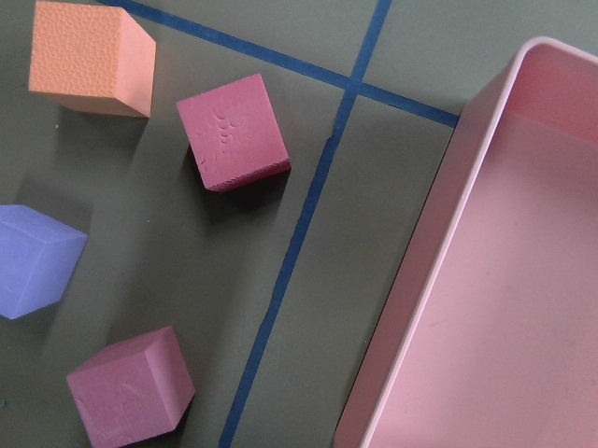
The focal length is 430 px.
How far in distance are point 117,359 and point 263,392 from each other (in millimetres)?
120

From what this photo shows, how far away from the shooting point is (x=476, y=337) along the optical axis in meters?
0.347

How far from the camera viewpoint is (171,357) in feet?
1.097

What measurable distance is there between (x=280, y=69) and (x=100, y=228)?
194mm

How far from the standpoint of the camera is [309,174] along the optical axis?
0.346 metres

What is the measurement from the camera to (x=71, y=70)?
0.287m

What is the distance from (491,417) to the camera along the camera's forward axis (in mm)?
350

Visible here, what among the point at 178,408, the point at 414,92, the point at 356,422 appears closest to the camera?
the point at 356,422

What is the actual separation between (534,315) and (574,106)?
0.532 ft

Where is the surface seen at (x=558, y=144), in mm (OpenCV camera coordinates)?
(203, -62, 339)

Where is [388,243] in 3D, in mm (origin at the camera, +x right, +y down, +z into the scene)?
(71, 17, 347)

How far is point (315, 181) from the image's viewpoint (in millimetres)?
346

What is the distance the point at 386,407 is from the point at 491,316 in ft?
0.369

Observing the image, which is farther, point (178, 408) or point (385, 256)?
point (385, 256)

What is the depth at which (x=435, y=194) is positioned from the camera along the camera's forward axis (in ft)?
1.039

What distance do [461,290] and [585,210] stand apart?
11.6cm

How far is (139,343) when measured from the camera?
12.89 inches

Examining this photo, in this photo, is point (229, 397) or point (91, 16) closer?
point (91, 16)

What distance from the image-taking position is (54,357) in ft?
1.175

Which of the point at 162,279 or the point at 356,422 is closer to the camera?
the point at 356,422

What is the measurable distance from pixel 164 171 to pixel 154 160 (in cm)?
1.2

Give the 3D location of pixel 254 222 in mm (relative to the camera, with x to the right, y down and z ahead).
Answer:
(-37, 0, 349)

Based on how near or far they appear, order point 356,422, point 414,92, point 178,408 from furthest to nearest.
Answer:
point 414,92
point 178,408
point 356,422
